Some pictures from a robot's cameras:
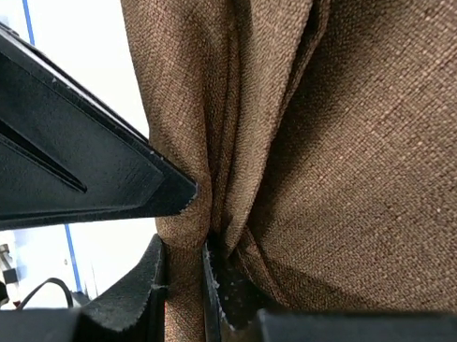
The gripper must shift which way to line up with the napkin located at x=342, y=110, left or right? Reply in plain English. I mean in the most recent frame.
Right for the napkin located at x=342, y=110.
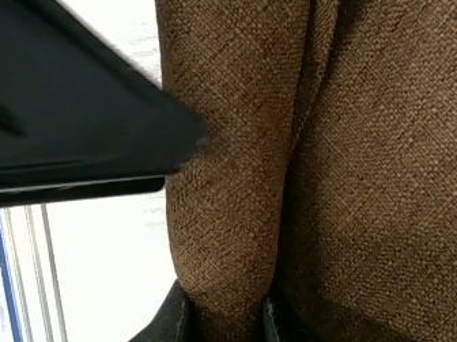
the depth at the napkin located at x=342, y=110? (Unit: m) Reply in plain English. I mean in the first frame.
The camera is 0.094 metres from the napkin located at x=342, y=110.
